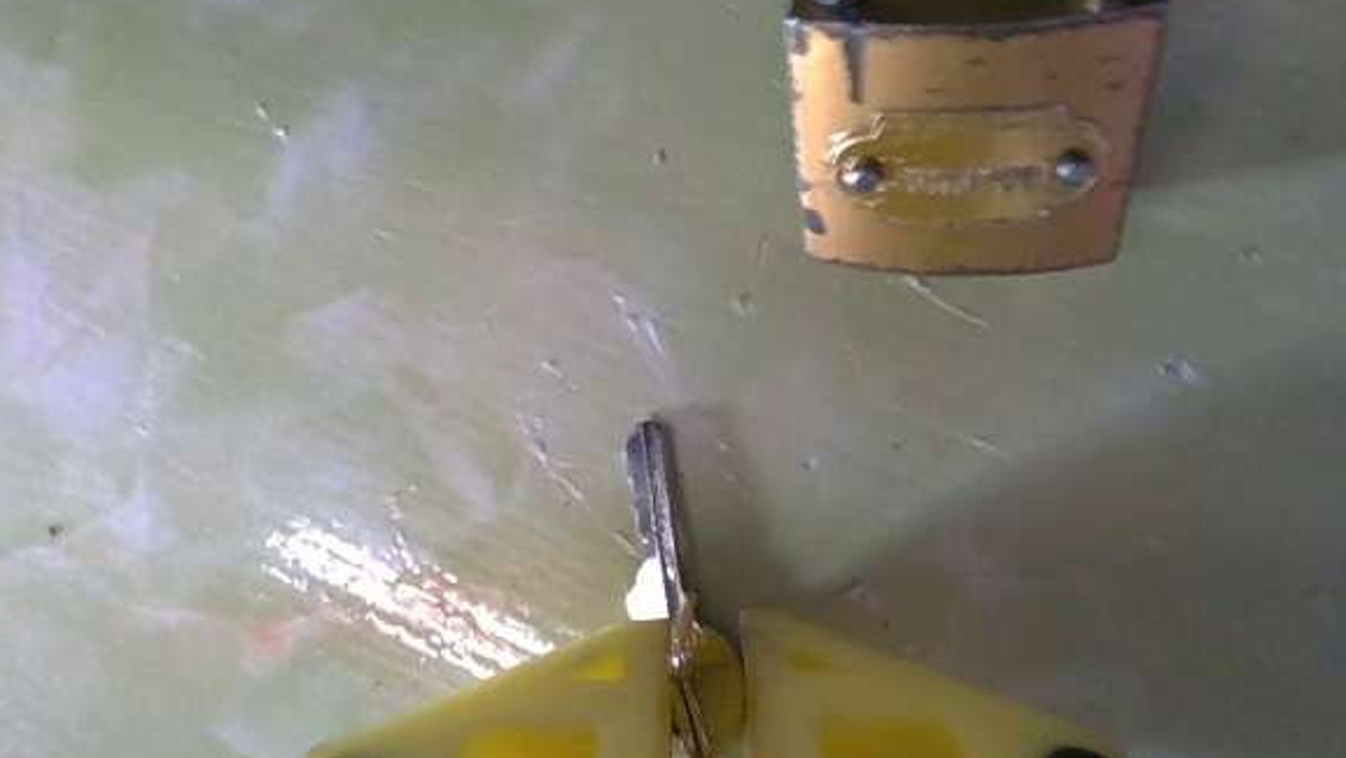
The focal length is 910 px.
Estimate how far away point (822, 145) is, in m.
0.081
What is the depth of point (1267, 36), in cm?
9.1
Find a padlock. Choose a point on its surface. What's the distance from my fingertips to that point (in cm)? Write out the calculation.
Where the fingertips would meet: at (707, 660), depth ≈ 9.3 cm
Padlock: at (971, 99), depth ≈ 7.4 cm
Ahead = object depth - fingertip depth = 7.4 - 9.3 = -1.9 cm
Right of the fingertips ≈ 2.1 cm
Down from the fingertips ≈ -5.3 cm
Distance = √(ahead² + right² + down²) = √((-1.9)² + 2.1² + (-5.3)²) = 6.0 cm
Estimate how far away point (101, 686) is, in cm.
11.0
